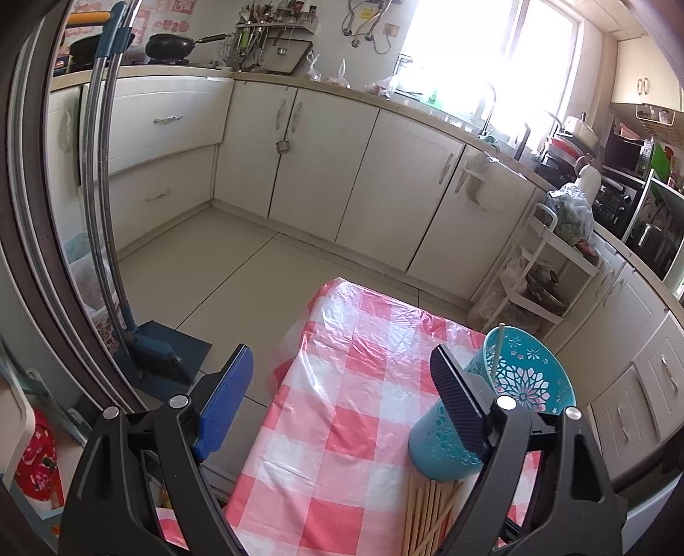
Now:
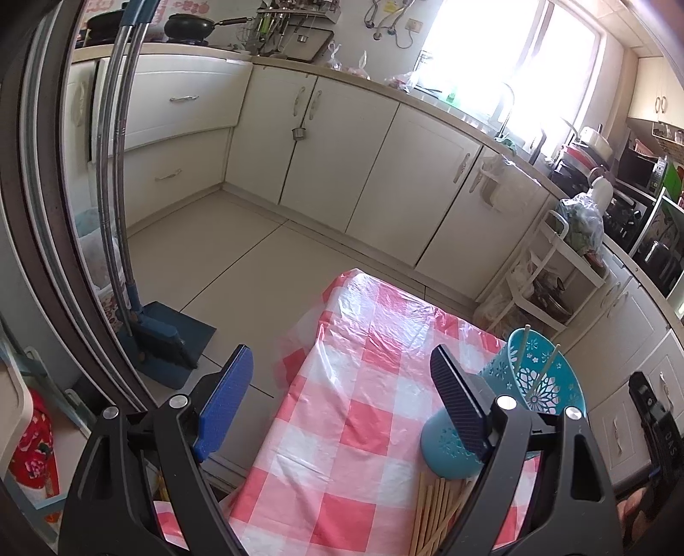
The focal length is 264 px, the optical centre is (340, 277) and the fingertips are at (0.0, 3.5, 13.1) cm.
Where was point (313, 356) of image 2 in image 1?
[297, 365]
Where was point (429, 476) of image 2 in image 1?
[419, 478]
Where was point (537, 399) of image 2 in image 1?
[526, 396]
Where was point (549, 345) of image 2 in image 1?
[533, 340]
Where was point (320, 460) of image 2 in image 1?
[306, 466]
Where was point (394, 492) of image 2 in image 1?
[382, 495]
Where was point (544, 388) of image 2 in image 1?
[532, 385]
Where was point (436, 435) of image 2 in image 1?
[422, 438]
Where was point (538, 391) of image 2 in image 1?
[526, 388]
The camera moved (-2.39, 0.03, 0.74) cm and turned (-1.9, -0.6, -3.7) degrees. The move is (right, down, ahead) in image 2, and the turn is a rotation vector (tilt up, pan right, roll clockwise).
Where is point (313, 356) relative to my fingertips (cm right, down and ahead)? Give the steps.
In image 1: (297, 365)
Lens distortion: too large to triangulate
Depth ≈ 29.3 cm
Right of the camera ≈ -3.0 cm
Down from the camera ≈ 9.0 cm
Offset = (right, down, depth) - fingertips = (-3.0, 9.0, 29.3) - (0.0, 3.5, 13.1) = (-3.0, 5.5, 16.2) cm
Between the fingers? no
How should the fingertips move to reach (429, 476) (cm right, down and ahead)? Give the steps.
In image 1: (419, 478)
Lens distortion: too large to triangulate
Depth ≈ 22.1 cm
Right of the camera ≈ 10.1 cm
Down from the camera ≈ 22.3 cm
Offset = (right, down, depth) - fingertips = (10.1, 22.3, 22.1) - (0.0, 3.5, 13.1) = (10.1, 18.8, 9.0) cm
Between the fingers? no
